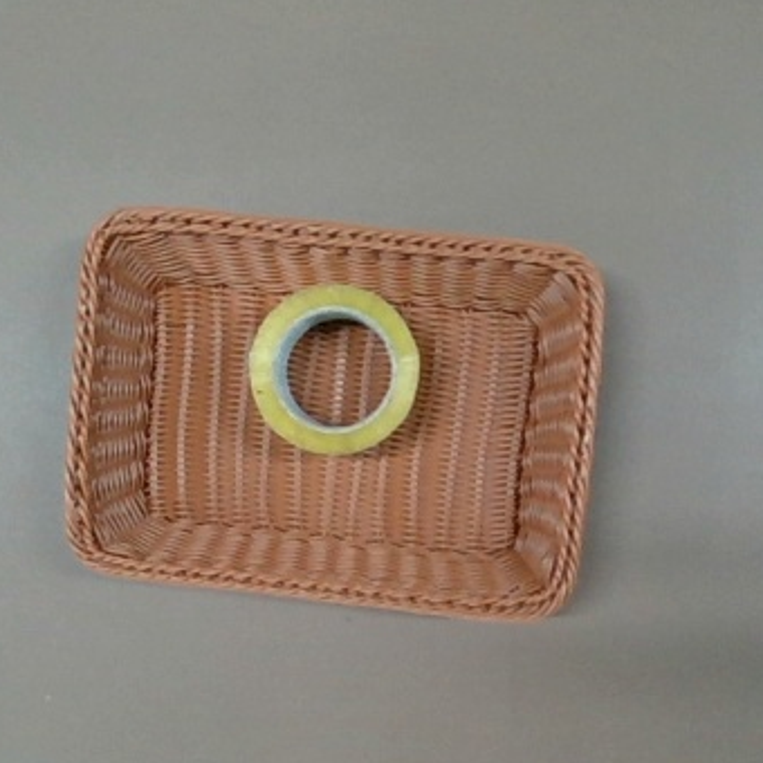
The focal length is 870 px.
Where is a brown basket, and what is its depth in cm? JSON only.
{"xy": [456, 519], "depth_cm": 63.1}
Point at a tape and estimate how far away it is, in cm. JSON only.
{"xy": [317, 306], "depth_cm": 57.7}
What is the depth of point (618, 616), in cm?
63.1
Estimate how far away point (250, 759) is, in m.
0.651
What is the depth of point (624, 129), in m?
0.614
